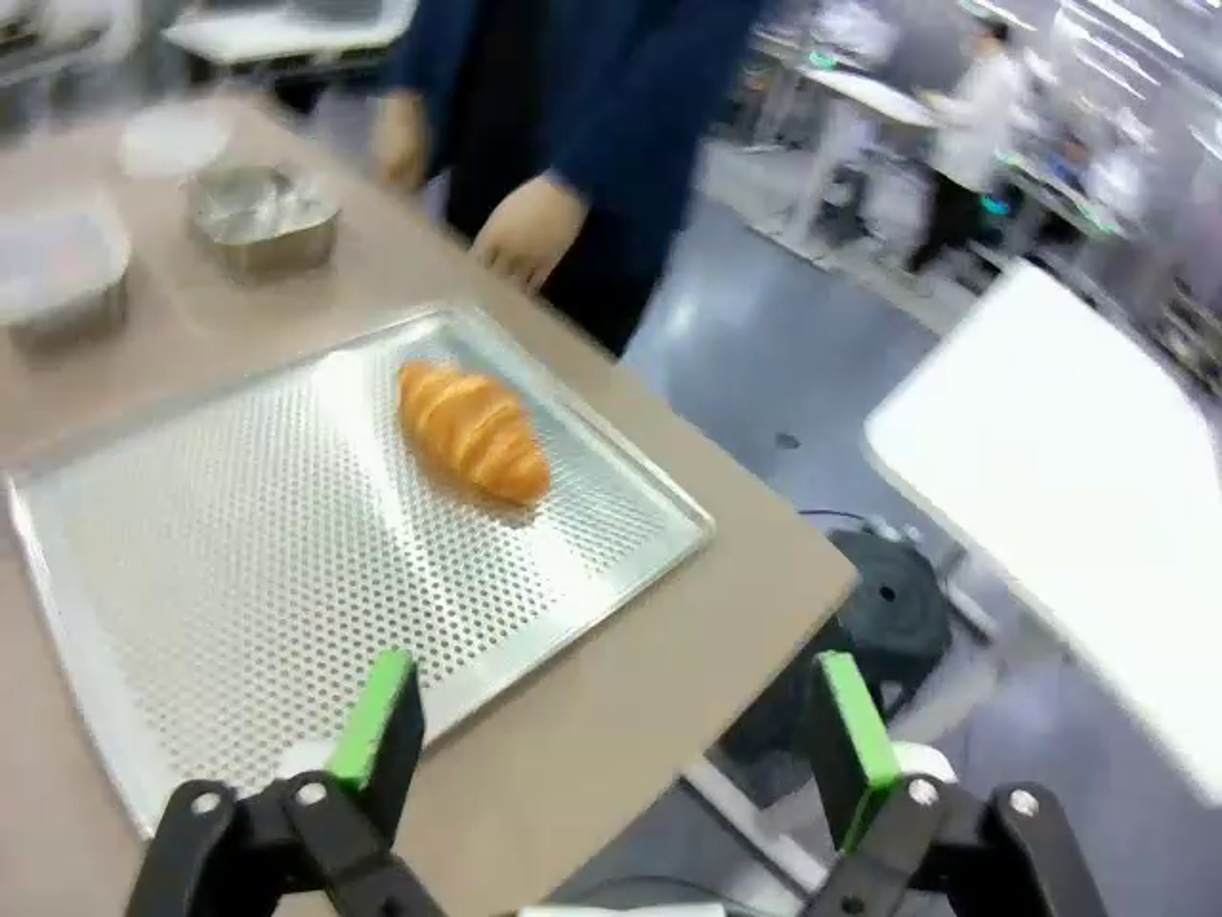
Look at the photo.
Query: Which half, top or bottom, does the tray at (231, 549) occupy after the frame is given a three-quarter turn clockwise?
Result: bottom
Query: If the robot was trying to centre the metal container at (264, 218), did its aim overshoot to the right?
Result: yes
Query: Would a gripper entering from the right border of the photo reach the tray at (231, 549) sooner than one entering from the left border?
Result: no
